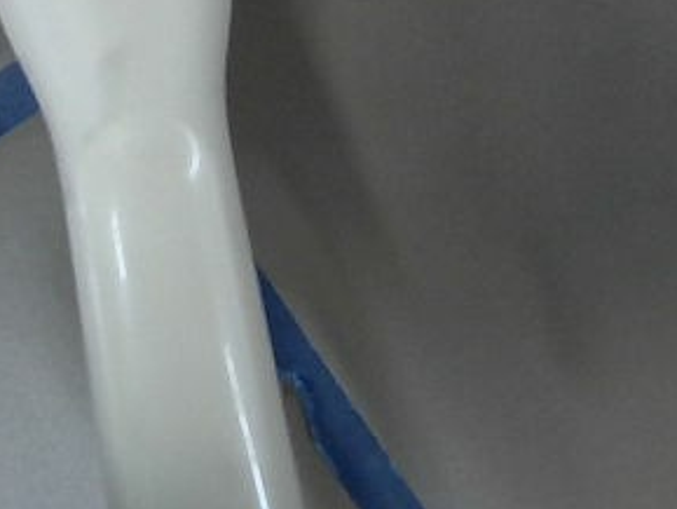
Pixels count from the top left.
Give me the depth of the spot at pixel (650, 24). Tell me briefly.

20.4 cm from the camera.

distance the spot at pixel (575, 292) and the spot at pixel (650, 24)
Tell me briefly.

Roughly 5.1 cm in a straight line.

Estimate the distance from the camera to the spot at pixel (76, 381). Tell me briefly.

19.9 cm.

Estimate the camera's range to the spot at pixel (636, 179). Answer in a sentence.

It's 20.6 cm away.

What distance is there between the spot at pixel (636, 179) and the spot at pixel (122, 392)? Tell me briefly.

Best guess: 10.9 cm.

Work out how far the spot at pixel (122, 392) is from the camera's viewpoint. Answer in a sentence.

It's about 14.4 cm away.

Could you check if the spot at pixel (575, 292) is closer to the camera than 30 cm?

Yes

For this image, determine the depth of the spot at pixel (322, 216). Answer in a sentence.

That's 20.1 cm.

